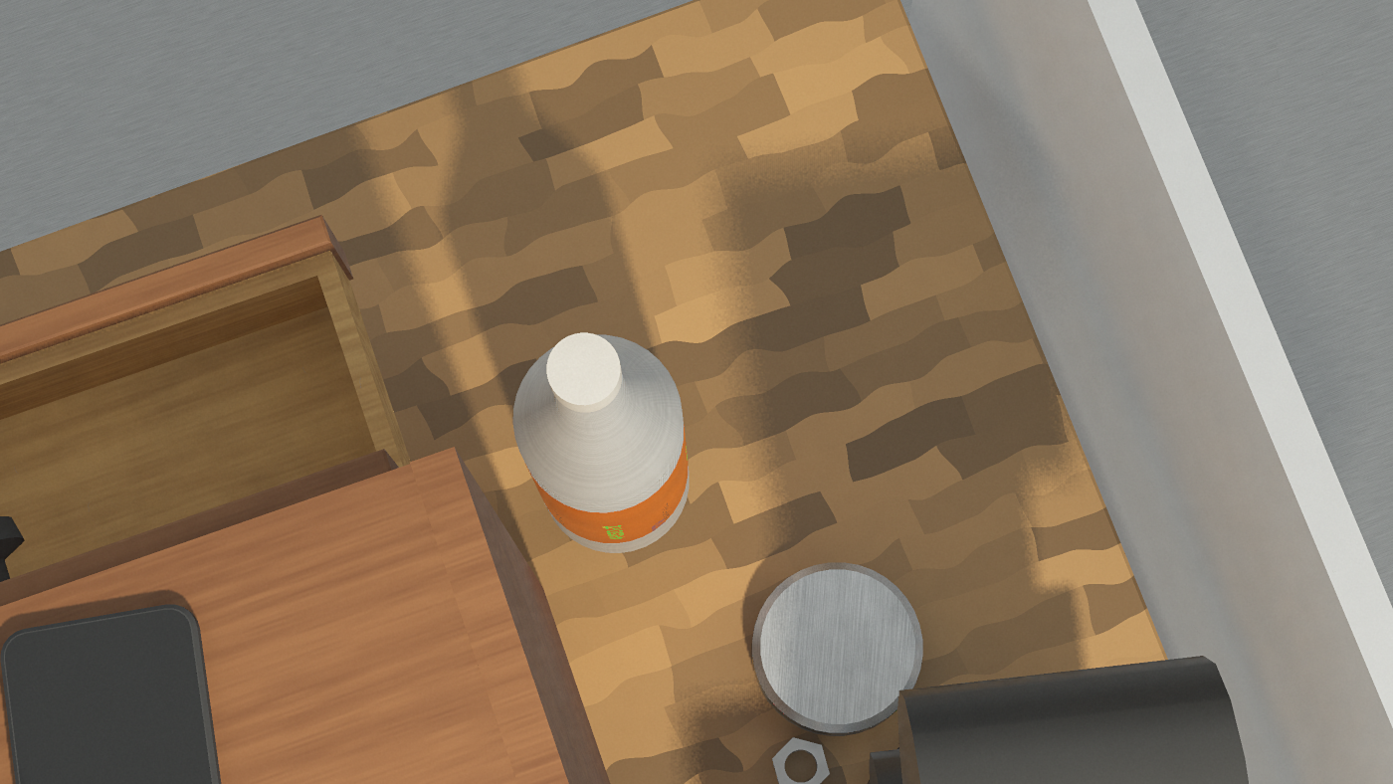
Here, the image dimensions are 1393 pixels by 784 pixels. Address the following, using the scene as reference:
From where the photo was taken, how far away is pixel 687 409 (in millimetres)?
1407

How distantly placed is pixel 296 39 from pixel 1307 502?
3.698 feet

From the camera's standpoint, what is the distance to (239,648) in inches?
36.96

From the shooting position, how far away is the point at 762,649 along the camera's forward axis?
1349mm

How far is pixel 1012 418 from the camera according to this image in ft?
4.607

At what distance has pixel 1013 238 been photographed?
1.592 metres

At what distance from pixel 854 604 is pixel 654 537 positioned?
10.8cm

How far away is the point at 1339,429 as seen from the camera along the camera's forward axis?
2.023 m

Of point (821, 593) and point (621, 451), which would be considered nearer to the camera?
point (621, 451)

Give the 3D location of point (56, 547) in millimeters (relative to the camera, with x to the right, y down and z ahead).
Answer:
(-263, 64, 1118)

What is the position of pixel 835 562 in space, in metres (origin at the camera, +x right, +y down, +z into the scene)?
(0.069, 0.085, 1.361)

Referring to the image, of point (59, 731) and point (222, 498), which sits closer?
point (59, 731)

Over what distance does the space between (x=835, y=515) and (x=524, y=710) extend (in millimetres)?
483

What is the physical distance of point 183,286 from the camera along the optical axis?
3.511 ft

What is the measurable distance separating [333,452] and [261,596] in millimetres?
187

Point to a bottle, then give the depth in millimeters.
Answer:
[604, 441], 1171 millimeters

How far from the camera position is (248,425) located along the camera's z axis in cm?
112.6

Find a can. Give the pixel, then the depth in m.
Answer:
(836, 649), 1.349 m

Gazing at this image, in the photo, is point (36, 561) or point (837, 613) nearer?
point (36, 561)
